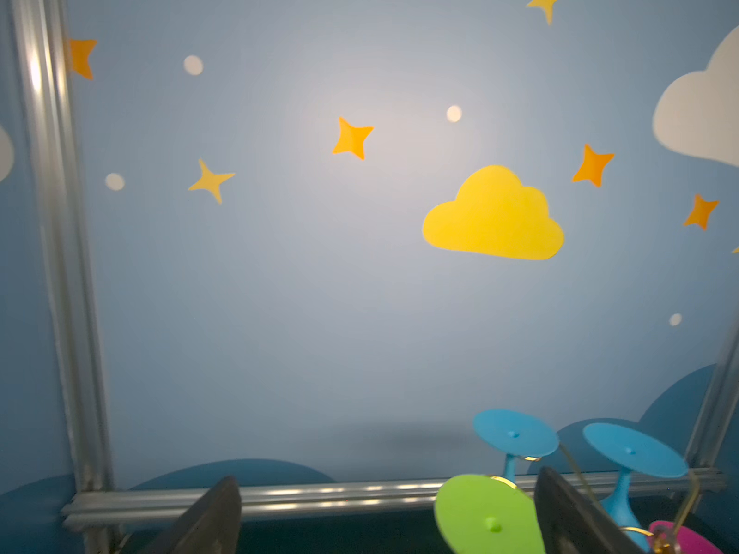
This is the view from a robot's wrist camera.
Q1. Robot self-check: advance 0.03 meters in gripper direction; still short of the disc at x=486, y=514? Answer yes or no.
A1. Yes

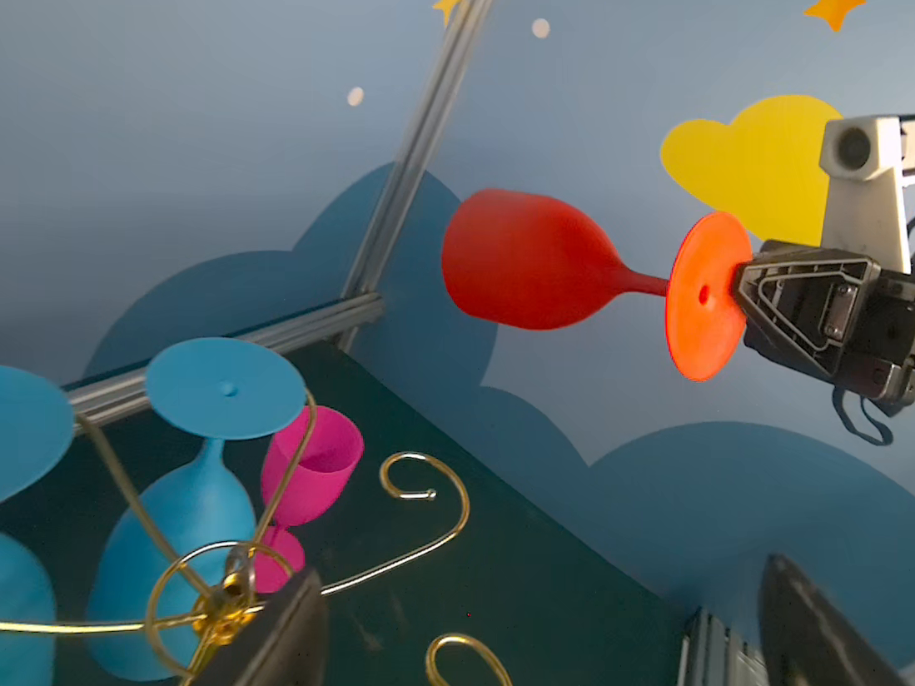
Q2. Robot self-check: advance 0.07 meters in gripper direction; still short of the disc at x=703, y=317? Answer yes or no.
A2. Yes

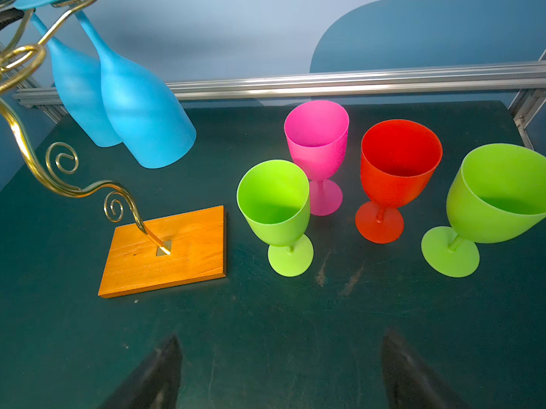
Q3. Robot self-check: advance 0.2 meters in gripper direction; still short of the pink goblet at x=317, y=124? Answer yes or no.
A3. Yes

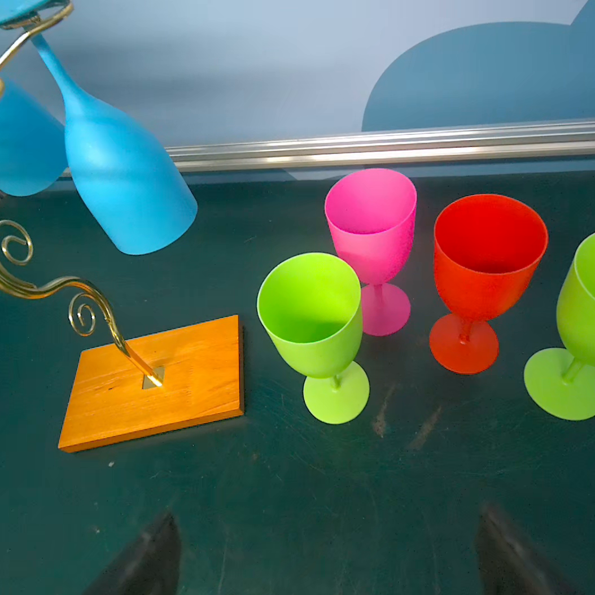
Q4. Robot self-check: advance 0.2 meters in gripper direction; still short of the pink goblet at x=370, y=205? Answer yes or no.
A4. Yes

